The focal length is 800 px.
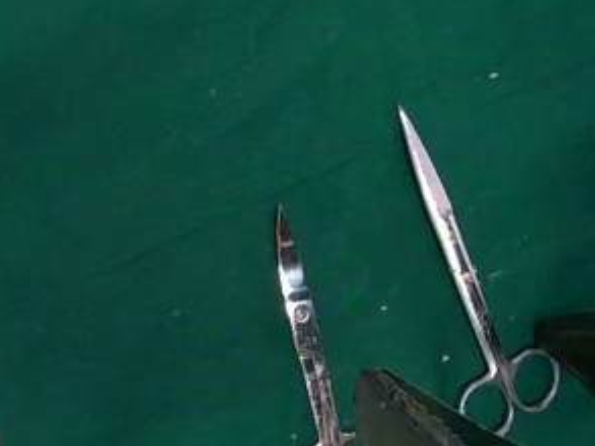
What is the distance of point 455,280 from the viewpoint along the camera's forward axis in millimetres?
353

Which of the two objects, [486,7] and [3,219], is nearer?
[3,219]

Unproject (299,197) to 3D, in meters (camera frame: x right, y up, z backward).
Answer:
(0.000, 0.010, -0.322)

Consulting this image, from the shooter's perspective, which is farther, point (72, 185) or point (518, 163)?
point (518, 163)

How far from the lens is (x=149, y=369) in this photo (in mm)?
307

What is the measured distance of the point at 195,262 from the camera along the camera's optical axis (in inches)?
12.17

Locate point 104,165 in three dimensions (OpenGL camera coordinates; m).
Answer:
(-0.071, 0.021, -0.292)

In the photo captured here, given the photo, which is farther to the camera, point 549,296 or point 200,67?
point 549,296

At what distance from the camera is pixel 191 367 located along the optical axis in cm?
31.4

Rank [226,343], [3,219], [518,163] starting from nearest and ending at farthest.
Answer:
[3,219] < [226,343] < [518,163]

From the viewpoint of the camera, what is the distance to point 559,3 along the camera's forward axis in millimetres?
355

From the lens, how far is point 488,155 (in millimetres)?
352

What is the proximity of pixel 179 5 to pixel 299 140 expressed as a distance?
6.9cm

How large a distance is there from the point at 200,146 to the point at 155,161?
18 millimetres

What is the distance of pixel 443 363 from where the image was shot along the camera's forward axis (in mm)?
357

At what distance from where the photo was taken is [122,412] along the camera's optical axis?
305 millimetres

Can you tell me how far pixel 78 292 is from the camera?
293 millimetres

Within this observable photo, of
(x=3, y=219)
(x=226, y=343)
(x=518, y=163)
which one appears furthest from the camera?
(x=518, y=163)

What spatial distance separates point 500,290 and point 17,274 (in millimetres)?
206

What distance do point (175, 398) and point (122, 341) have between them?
33mm

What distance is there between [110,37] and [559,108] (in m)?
0.192

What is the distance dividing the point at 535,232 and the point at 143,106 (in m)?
0.180

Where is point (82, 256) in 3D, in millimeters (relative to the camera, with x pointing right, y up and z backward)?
(-81, -12, -292)
